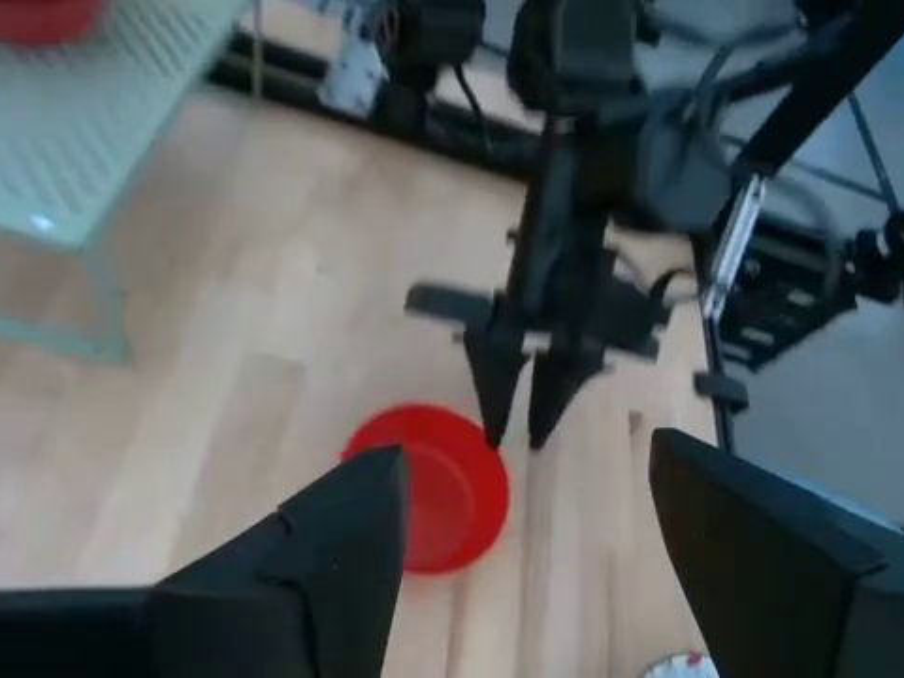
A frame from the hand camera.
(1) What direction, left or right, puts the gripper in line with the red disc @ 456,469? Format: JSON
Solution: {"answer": "left"}
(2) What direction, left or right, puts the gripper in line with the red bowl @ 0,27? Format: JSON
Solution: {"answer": "left"}
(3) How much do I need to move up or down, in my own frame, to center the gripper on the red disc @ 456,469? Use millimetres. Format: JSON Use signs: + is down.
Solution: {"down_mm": 188}
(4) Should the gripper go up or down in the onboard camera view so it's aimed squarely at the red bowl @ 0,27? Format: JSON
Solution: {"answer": "up"}
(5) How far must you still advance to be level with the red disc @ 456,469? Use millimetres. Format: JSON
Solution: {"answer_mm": 300}
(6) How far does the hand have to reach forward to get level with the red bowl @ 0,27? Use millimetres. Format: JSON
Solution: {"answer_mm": 292}
